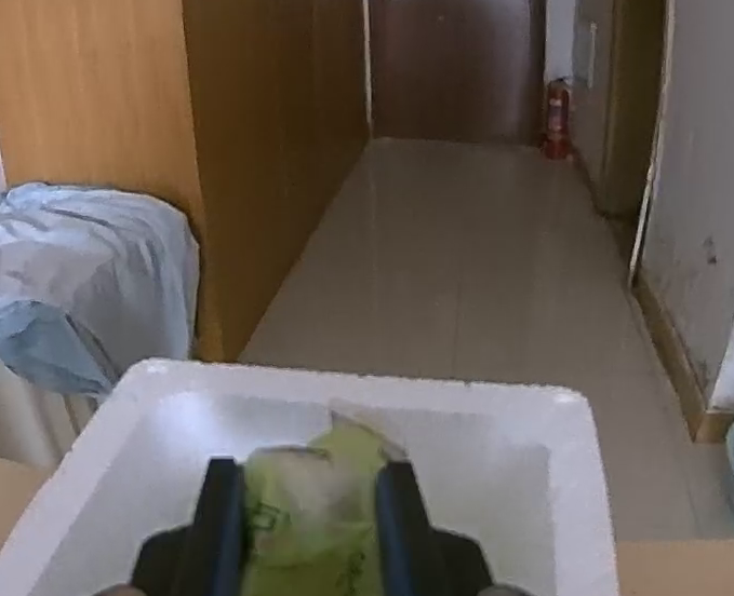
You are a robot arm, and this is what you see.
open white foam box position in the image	(578, 439)
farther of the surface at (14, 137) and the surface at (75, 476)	the surface at (14, 137)
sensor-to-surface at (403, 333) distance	2.0 meters
